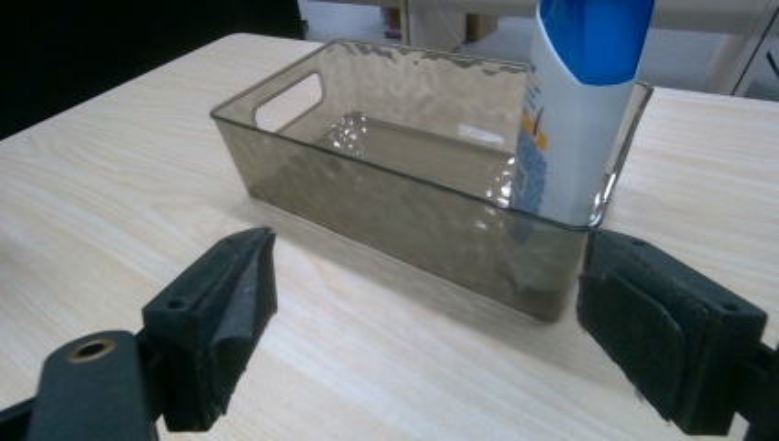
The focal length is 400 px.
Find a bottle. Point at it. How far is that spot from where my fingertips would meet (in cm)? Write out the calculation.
Where the fingertips would meet: pixel (420, 251), depth ≈ 11.2 cm
Bottle: pixel (590, 32), depth ≈ 13.4 cm
Ahead = object depth − fingertip depth = 13.4 − 11.2 = 2.2 cm
Right of the fingertips ≈ 5.9 cm
Down from the fingertips ≈ -7.2 cm
Total distance = √(ahead² + right² + down²) = √(2.2² + 5.9² + (-7.2)²) = 9.6 cm
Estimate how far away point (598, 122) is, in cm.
14.7
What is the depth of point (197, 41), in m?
1.268
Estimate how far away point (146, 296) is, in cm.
26.7
